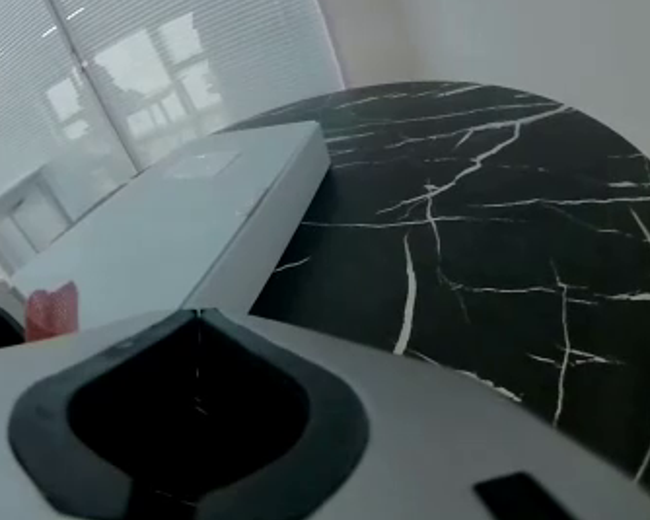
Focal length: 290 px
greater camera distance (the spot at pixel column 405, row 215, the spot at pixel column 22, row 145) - the spot at pixel column 22, row 145
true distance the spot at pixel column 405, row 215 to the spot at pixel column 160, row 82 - 1234 millimetres
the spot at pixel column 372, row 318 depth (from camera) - 204 millimetres
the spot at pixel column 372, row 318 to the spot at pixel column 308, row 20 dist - 1226 millimetres
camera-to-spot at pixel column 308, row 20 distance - 952 millimetres
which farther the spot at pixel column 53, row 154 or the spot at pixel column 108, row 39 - the spot at pixel column 53, row 154
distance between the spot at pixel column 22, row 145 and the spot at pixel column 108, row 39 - 842 millimetres
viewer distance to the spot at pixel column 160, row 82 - 954 millimetres
